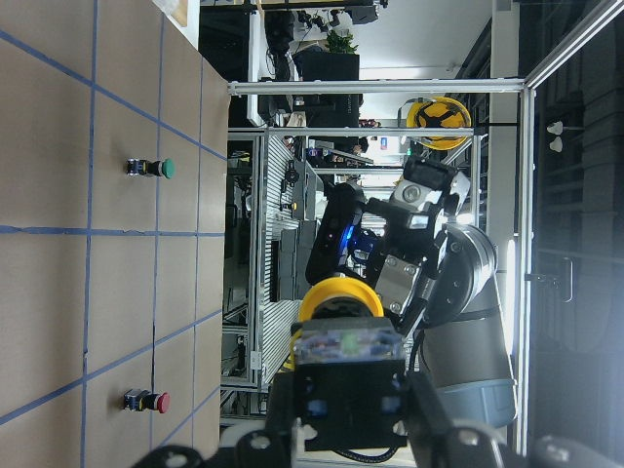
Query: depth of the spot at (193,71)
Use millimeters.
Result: 1152 mm
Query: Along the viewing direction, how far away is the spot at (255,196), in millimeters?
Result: 2100 mm
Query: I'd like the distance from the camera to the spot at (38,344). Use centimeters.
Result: 62.9 cm
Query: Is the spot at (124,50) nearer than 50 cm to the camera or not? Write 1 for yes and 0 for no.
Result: 0
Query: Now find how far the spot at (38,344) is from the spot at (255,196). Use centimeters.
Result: 151.2 cm
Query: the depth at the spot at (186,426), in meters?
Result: 1.183 m
